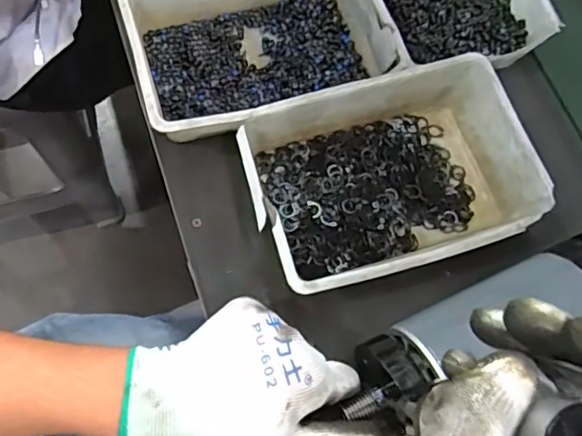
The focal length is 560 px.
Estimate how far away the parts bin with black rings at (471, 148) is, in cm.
41.6
